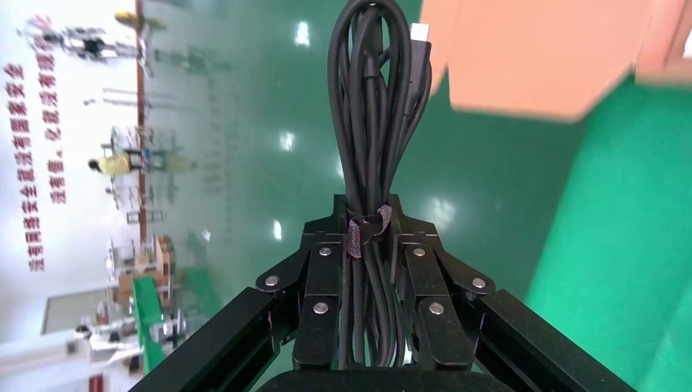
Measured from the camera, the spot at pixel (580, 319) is 14.1 inches away.
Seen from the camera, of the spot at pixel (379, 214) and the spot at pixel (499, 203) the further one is the spot at pixel (499, 203).
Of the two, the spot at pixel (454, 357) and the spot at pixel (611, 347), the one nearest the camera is the spot at pixel (454, 357).
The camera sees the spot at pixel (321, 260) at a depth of 4.6 inches.
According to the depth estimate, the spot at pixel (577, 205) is 13.9 inches from the camera.
